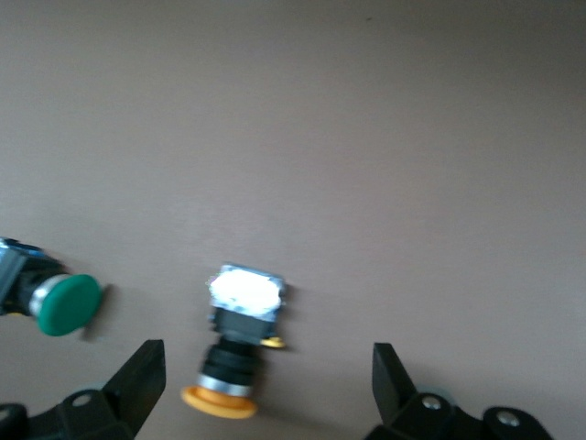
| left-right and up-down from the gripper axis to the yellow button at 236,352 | Left by 2.0 cm, then down by 1.2 cm |
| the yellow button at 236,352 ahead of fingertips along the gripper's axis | 2.1 cm |
